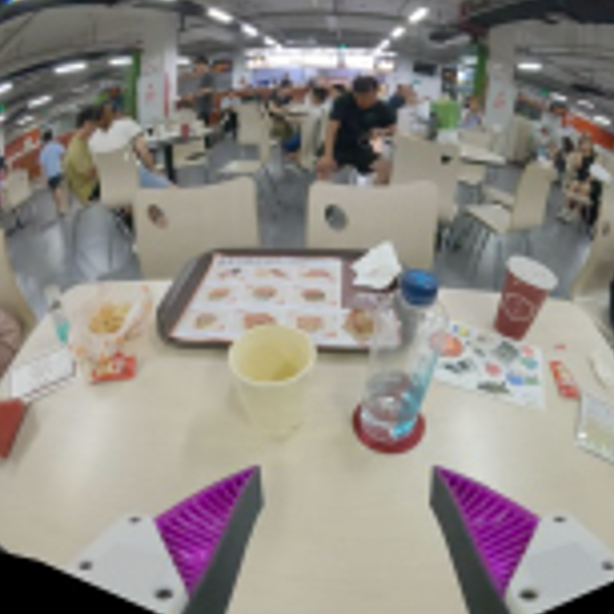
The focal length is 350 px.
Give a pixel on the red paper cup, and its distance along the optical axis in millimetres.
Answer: column 523, row 294, 476mm
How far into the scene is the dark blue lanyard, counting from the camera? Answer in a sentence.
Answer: I don't see a dark blue lanyard.
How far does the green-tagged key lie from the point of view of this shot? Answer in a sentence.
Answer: I don't see any green-tagged key in this image.
